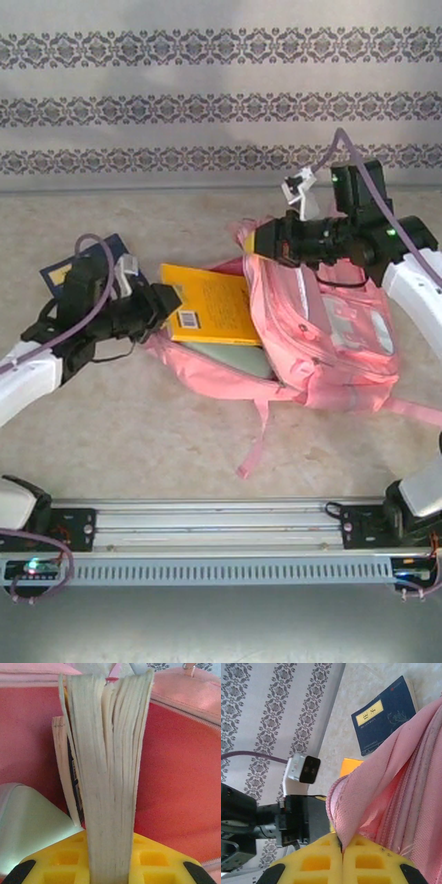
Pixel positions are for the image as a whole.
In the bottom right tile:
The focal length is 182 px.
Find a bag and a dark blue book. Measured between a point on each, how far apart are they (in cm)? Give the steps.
Bag: pixel (434, 778), depth ~ 9.8 cm
Dark blue book: pixel (386, 716), depth ~ 46.2 cm
Offset in the image plane ~ 16.5 cm
Depth offset = 46.2 - 9.8 = 36.4 cm
Distance = sqrt(offset in the image plane**2 + depth offset**2) = sqrt(16.5**2 + 36.4**2) = 40.0 cm
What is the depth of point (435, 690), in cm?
38.6
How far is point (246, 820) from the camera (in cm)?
25.9
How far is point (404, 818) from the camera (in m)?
0.101
